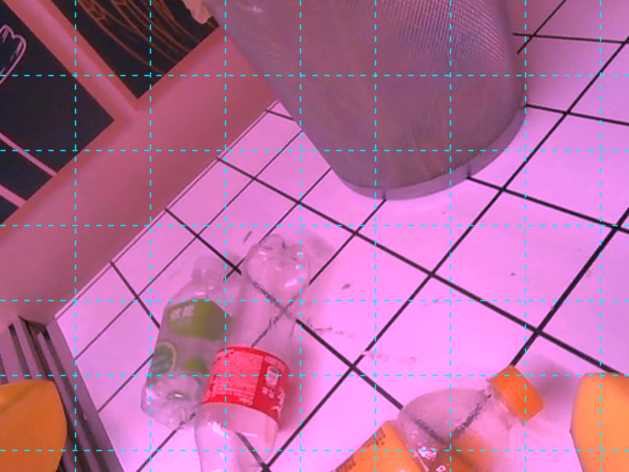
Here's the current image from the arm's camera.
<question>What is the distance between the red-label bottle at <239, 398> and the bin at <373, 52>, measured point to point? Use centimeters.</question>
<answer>approximately 27.1 cm</answer>
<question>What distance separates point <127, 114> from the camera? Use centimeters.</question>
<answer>approximately 73.6 cm</answer>
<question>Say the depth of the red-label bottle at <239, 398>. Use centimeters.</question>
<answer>approximately 39.2 cm</answer>
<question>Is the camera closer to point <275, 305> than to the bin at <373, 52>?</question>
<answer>no</answer>
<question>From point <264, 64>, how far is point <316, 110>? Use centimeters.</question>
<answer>approximately 5.8 cm</answer>
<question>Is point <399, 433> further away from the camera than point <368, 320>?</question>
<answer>no</answer>
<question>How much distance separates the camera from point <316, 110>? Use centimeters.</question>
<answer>approximately 45.9 cm</answer>
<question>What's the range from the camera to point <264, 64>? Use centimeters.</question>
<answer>approximately 44.2 cm</answer>
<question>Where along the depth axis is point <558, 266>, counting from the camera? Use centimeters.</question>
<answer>approximately 40.2 cm</answer>
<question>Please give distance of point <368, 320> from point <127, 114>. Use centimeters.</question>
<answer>approximately 47.9 cm</answer>
